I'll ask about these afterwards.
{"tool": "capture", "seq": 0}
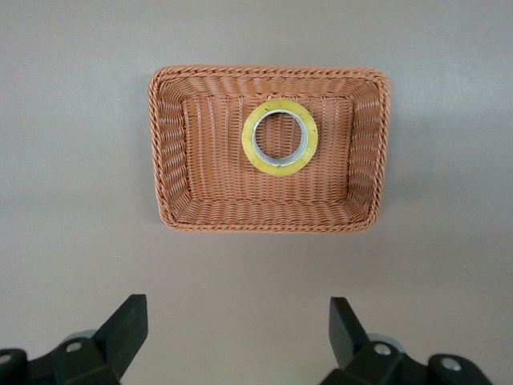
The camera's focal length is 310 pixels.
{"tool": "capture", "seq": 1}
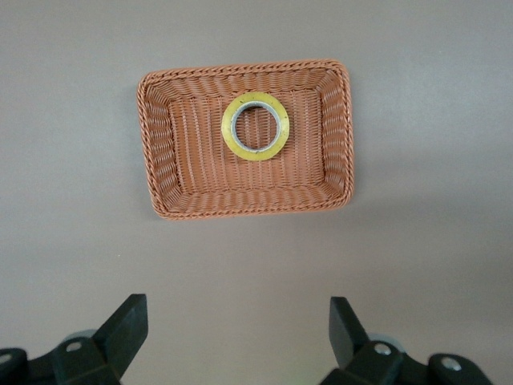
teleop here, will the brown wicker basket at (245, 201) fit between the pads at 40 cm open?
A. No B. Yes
B.
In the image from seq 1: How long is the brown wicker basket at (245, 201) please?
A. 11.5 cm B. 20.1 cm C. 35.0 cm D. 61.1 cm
C.
